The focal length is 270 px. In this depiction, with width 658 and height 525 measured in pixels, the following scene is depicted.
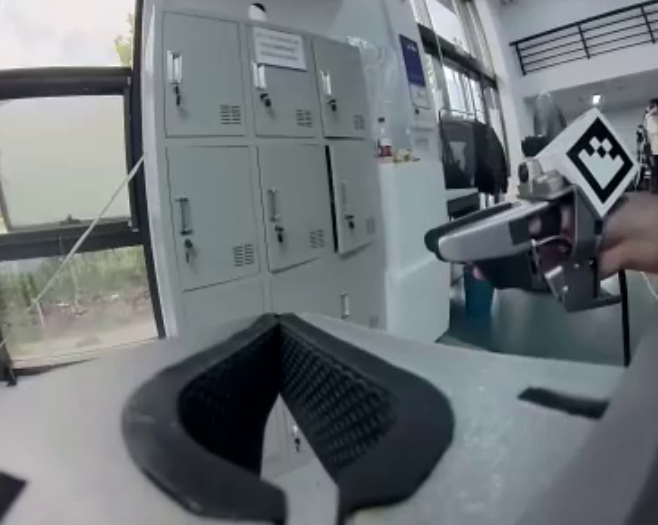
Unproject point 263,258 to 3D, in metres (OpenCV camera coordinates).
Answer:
(-0.214, -0.010, 0.892)

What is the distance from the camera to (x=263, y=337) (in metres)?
0.10

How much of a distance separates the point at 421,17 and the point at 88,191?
4038 millimetres

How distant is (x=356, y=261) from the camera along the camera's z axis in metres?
1.18

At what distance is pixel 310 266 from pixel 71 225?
122.6 centimetres

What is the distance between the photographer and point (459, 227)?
0.813ft

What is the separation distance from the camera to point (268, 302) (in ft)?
3.09

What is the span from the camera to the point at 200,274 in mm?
765

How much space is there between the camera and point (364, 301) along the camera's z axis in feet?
4.12

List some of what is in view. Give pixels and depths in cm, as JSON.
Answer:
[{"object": "lockers", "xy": [252, 159], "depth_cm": 80.0}]

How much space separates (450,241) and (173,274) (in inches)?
28.60

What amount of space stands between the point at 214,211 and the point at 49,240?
39.68 inches

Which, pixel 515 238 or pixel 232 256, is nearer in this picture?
pixel 515 238

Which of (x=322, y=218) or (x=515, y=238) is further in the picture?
(x=322, y=218)

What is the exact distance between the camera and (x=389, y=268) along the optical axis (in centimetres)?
132.0

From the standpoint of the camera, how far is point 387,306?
1373 millimetres

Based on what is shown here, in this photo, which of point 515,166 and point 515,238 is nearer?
point 515,238

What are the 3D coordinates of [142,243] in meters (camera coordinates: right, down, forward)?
(-0.940, -0.052, 1.197)
